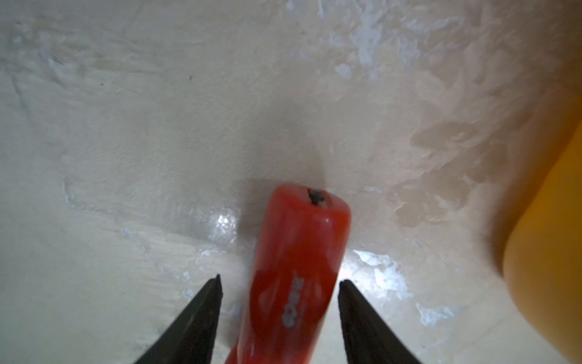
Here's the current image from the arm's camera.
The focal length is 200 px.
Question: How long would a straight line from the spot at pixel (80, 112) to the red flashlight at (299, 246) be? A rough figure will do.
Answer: 120mm

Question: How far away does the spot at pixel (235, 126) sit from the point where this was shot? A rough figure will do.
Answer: 98mm

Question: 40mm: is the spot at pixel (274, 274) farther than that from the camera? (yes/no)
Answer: yes

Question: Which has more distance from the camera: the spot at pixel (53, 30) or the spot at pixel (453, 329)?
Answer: the spot at pixel (453, 329)

